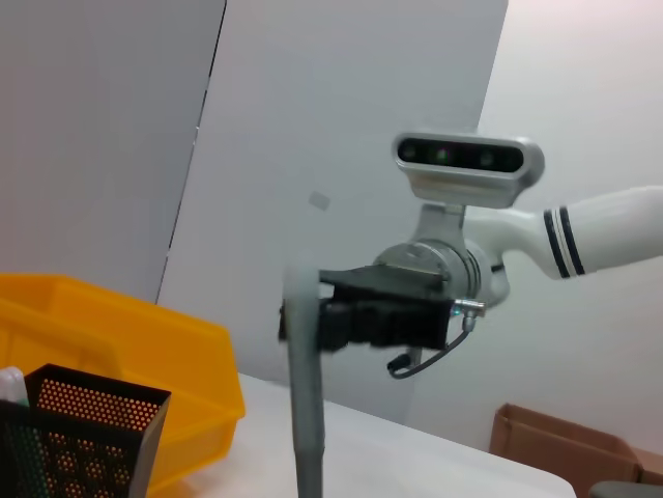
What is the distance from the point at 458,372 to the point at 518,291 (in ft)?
1.481

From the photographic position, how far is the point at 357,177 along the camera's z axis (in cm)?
93.1

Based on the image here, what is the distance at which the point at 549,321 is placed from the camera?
9.210 ft

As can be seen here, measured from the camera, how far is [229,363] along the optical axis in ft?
1.690

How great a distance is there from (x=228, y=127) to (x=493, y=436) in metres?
2.169

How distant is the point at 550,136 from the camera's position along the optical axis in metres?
2.612

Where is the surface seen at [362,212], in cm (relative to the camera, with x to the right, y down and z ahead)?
(5.5, -5.9, 93.2)

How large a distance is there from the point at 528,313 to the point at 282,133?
2.157 metres

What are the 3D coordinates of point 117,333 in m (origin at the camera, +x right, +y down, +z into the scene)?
(-0.180, 0.071, 0.551)

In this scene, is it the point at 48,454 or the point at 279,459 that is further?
the point at 279,459

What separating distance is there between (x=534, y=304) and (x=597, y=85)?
0.952 m

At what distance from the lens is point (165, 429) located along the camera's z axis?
0.513 meters

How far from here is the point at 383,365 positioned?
938 millimetres

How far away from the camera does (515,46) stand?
2614 mm

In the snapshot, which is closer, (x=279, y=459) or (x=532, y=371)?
(x=279, y=459)

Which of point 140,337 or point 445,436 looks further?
point 445,436

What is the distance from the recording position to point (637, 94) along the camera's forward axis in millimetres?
2589
